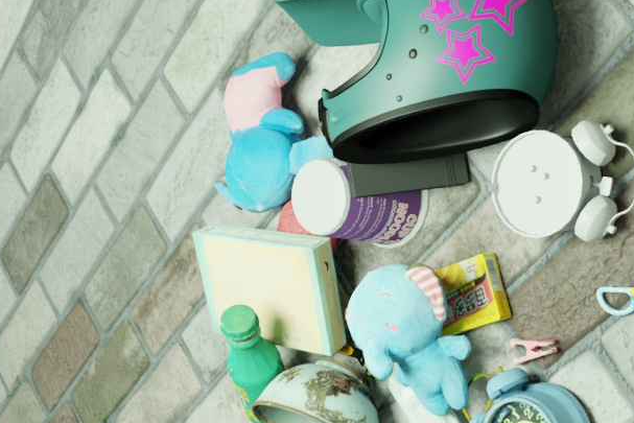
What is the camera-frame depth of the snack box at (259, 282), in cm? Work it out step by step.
Edge pixels: (204, 290), (338, 290)
True span across the line of sight: about 16.6 cm
Apparent span = 338 - 204 = 134 px
Focal length: about 960 px
Distance from the camera = focal length * true span / apparent span = 960 * 16.6 / 134 = 118.9 cm
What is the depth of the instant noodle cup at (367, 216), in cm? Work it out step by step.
Edge pixels: (291, 190), (424, 215)
True span across the line of sight: about 15.5 cm
Apparent span = sqrt((424 - 291)^2 + (215 - 190)^2) = 135 px
Distance from the camera = focal length * true span / apparent span = 960 * 15.5 / 135 = 110.2 cm
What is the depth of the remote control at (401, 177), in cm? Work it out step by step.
Edge pixels: (349, 180), (469, 168)
True span across the line of sight: about 13.1 cm
Apparent span = sqrt((469 - 349)^2 + (180 - 168)^2) = 121 px
Distance from the camera = focal length * true span / apparent span = 960 * 13.1 / 121 = 103.9 cm
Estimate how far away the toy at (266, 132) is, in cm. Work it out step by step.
Edge pixels: (272, 52), (272, 209)
True span across the line of sight: about 19.4 cm
Apparent span = 209 - 52 = 157 px
Distance from the camera = focal length * true span / apparent span = 960 * 19.4 / 157 = 118.6 cm
